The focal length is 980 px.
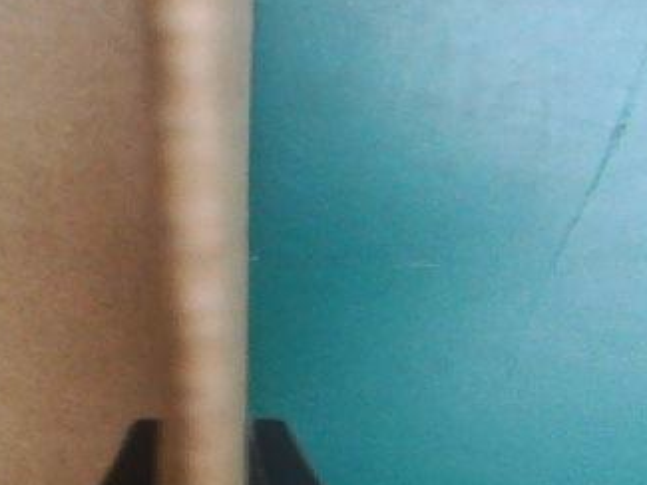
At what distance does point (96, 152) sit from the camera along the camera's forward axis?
0.518 feet

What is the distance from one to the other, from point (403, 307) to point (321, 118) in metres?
0.036

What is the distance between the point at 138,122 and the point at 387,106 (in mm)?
41

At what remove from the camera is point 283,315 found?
0.564 feet

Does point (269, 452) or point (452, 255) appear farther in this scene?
point (452, 255)

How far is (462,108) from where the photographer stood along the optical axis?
16.3 centimetres

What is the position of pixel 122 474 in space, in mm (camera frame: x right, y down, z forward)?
(-21, 24, 100)

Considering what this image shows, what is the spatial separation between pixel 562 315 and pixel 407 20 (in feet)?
0.184

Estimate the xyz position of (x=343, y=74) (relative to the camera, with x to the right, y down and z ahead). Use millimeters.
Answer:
(3, -27, 161)

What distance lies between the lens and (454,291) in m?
0.171

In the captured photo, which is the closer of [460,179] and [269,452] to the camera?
[269,452]

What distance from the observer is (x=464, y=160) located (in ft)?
0.543

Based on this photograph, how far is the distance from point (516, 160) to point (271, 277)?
45 millimetres

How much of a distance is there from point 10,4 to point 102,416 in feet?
0.236

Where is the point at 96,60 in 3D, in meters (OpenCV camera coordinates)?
(-0.036, -0.029, 0.154)

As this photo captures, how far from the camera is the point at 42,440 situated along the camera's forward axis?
6.75 inches

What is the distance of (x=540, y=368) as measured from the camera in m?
0.175

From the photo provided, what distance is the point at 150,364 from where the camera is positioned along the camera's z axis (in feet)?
0.551

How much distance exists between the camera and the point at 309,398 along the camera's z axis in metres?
0.176

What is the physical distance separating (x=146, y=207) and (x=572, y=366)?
0.077 m

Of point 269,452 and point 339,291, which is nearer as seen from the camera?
point 269,452
